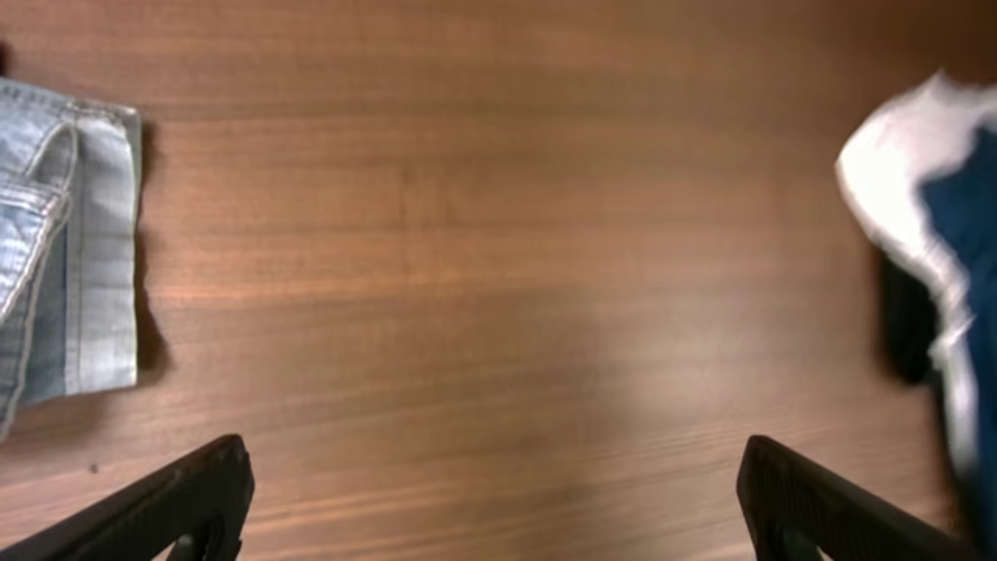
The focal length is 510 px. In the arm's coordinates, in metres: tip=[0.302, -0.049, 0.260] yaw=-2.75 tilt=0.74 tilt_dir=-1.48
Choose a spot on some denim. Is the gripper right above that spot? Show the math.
Denim: pixel (70, 139)
Where the gripper would land: (393, 419)
Gap right in the image: about -0.205 m
Gap up in the image: about 0.162 m
Image right, in the arm's axes = (cos(yaw), sin(yaw)) = (cos(-2.75), sin(-2.75)) = (-0.924, -0.382)
Image up, in the arm's axes = (-sin(yaw), cos(yaw)) = (0.382, -0.924)
Move = gap right * image right + gap up * image up = -0.205 * (-0.924, -0.382) + 0.162 * (0.382, -0.924) = (0.251, -0.071) m
Target = tip + move = (0.302, -0.049) + (0.251, -0.071) = (0.553, -0.120) m
Length of the move = sqrt(0.251^2 + (-0.071)^2) = 0.261 m
Lined up (within 0.02 m)? 0.261 >= 0.02, so no
